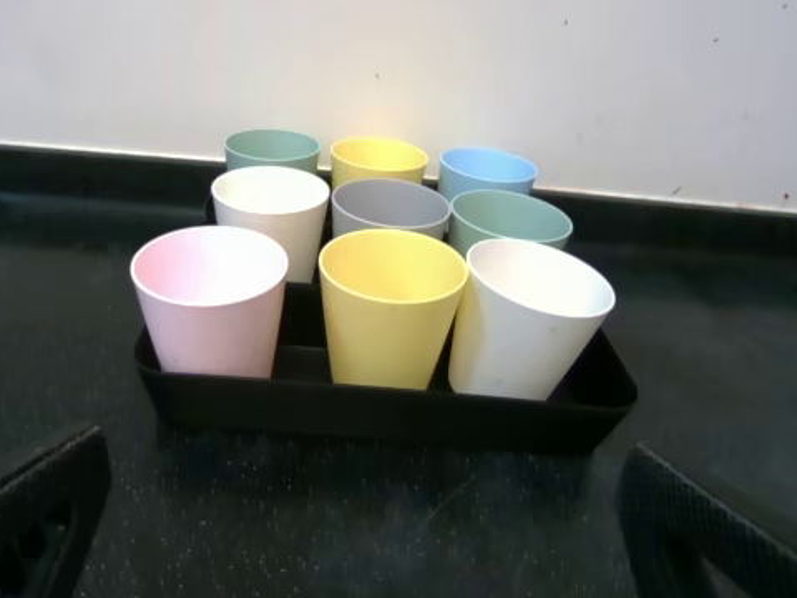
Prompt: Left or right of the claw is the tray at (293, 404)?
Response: left

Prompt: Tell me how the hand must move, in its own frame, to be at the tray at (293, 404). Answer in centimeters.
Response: left by 3.2 centimeters, down by 9.8 centimeters and forward by 15.3 centimeters

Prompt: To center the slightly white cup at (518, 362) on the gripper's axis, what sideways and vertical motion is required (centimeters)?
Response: right by 8.2 centimeters and down by 7.4 centimeters

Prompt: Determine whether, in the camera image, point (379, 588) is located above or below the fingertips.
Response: below

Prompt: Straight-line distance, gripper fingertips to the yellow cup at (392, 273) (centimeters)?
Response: ~22.8 centimeters

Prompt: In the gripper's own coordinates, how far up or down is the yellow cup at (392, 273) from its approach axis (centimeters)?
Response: down by 5.3 centimeters

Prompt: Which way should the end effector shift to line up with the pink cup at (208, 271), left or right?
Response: left

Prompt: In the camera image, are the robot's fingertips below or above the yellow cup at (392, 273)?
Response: below

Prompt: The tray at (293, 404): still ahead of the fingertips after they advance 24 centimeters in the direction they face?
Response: no

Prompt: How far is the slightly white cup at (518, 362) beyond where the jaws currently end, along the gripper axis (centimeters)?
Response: ~16.2 centimeters

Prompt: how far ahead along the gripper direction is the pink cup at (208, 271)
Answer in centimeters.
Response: ~20.2 centimeters

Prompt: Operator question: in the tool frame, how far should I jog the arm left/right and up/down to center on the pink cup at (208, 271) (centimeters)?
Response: left by 8.5 centimeters and down by 4.6 centimeters

